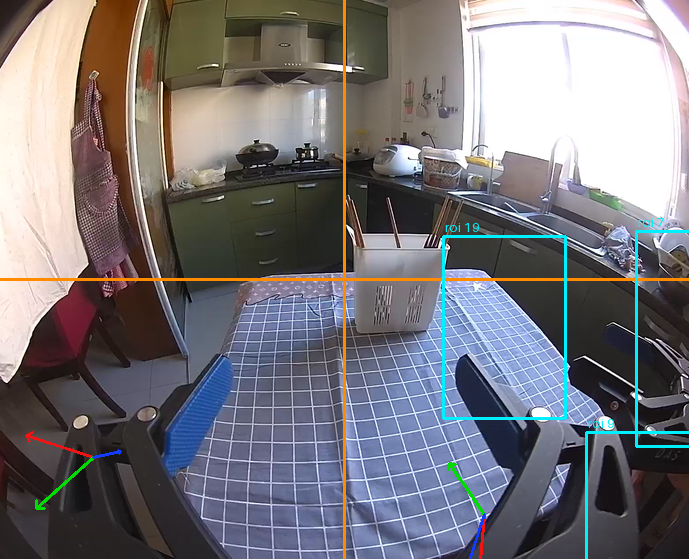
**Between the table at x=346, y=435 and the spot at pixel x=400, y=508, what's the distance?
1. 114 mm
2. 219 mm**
1

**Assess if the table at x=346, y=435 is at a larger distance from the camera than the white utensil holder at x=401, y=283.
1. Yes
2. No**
2

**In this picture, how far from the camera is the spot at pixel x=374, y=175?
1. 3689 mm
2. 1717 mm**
2

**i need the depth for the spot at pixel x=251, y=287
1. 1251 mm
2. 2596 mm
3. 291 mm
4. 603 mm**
4

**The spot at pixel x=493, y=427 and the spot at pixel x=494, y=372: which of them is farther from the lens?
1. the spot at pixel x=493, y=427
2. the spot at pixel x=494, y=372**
2

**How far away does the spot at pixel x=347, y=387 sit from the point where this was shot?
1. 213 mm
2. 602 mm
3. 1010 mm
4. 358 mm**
4

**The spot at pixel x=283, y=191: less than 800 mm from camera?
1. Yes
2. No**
2

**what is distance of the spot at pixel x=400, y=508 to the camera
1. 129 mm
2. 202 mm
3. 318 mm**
2

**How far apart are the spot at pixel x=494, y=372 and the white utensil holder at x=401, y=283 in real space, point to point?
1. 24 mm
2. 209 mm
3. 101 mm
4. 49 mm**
2

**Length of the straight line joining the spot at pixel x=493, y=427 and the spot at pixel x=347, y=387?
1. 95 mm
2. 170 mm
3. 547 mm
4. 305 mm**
4

